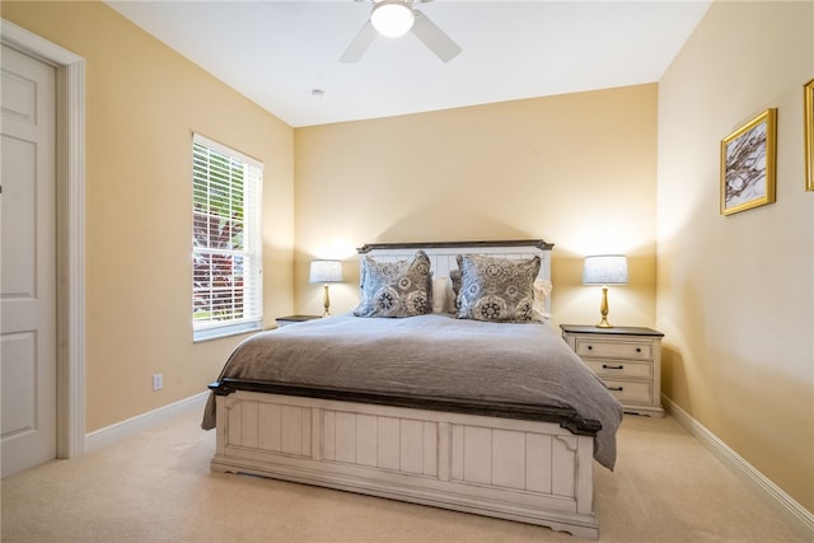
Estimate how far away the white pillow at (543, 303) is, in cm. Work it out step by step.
Edge pixels: (542, 279), (542, 321)
Actual span ~ 39.7 cm
Apparent span = 321 - 279 = 42 px
Focal length ~ 370 px
Depth = focal length * actual span / apparent span = 370 * 39.7 / 42 = 349.7 cm
